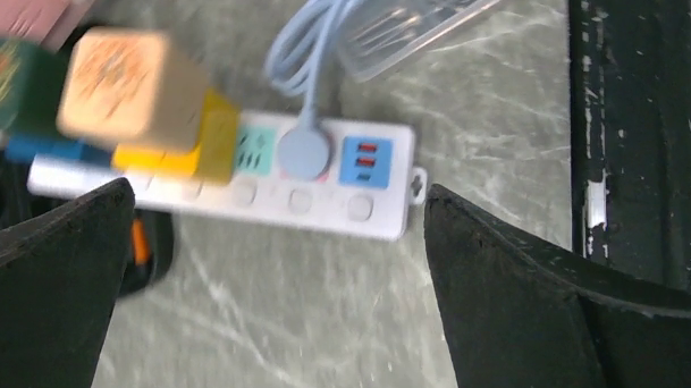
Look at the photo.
If the white power strip at [354, 204] and the beige cube socket at [137, 85] exchange spots in this image, where does the beige cube socket at [137, 85] sit relative to the white power strip at [354, 204], right or left? right
Shove the yellow cube socket at [204, 165] toward the white power strip at [354, 204]: does it go right or left in this picture? right
From the camera's view, if the gripper moved a little leftward, would the space between it and the beige cube socket at [137, 85] get larger or smaller? smaller
